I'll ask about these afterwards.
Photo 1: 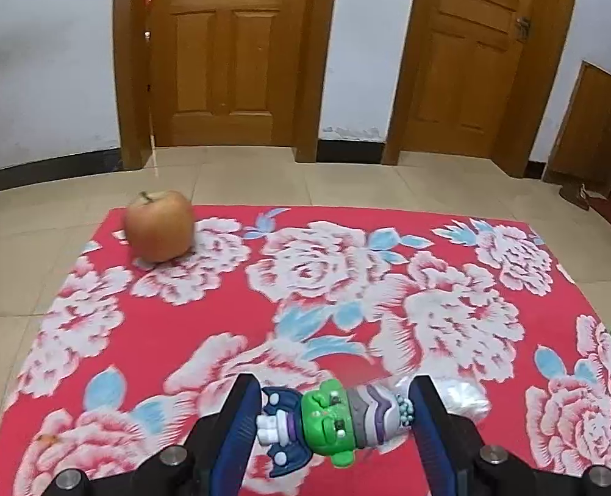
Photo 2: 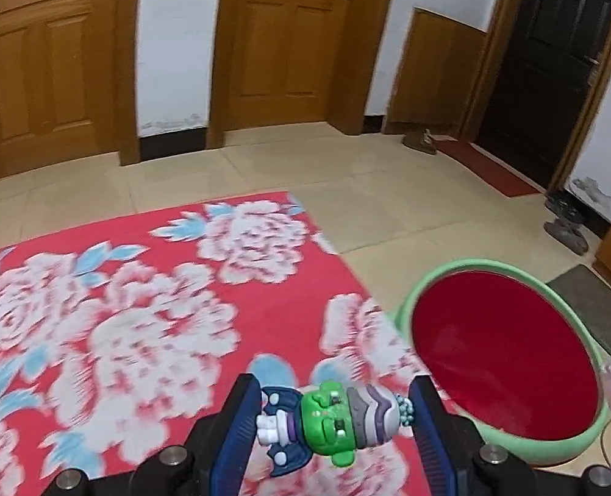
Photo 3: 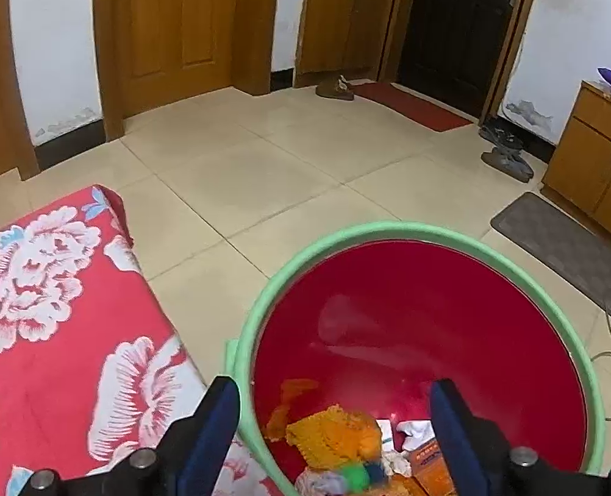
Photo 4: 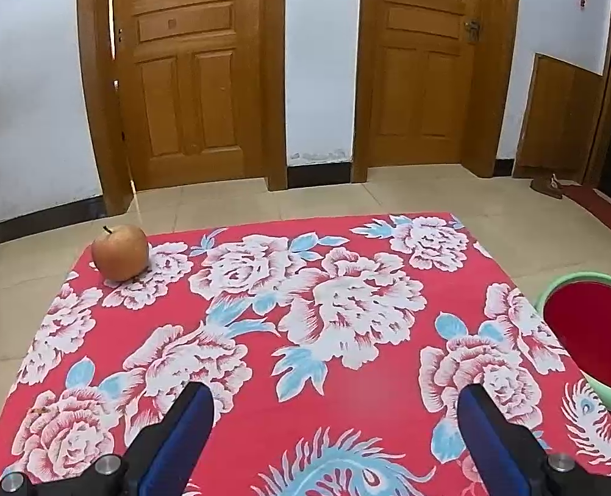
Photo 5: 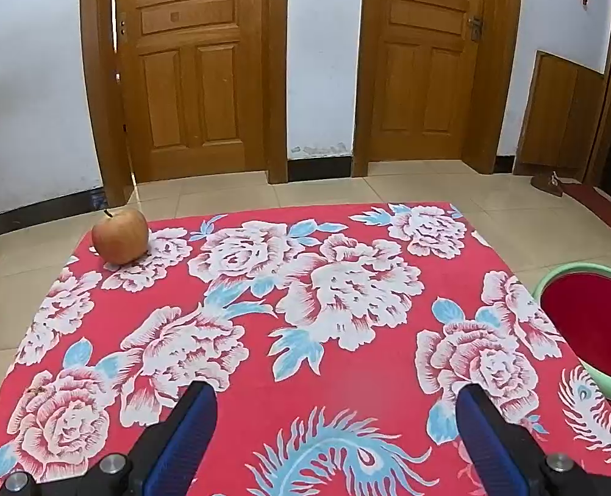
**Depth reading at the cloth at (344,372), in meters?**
0.28 metres

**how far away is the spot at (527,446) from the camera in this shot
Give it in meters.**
0.07 metres

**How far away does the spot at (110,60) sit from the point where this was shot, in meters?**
1.57 metres

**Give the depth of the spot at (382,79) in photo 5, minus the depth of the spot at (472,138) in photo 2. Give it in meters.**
-0.66 metres

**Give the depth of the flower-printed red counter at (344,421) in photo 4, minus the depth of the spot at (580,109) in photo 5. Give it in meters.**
-1.74 metres

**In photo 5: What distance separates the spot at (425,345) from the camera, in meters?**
0.30 metres

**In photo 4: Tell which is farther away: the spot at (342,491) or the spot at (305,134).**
the spot at (305,134)

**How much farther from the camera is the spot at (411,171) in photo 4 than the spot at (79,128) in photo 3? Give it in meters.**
0.80 metres

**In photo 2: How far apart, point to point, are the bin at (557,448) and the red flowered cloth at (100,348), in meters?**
0.36 metres

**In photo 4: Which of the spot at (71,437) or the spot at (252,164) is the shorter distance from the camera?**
the spot at (71,437)

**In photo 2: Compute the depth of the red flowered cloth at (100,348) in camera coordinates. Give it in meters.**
0.24 metres

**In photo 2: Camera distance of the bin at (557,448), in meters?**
0.21 metres

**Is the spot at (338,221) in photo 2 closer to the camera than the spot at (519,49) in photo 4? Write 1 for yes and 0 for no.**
1

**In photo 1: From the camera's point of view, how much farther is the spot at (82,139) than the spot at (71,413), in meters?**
1.40 metres

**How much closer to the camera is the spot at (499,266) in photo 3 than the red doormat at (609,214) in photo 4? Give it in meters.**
1.61 metres

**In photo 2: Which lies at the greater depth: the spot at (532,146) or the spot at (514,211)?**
the spot at (532,146)

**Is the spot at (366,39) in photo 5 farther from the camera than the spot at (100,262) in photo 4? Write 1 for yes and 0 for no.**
1

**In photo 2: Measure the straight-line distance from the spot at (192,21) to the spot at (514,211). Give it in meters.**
1.87 metres

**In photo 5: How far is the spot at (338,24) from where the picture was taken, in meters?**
1.59 metres

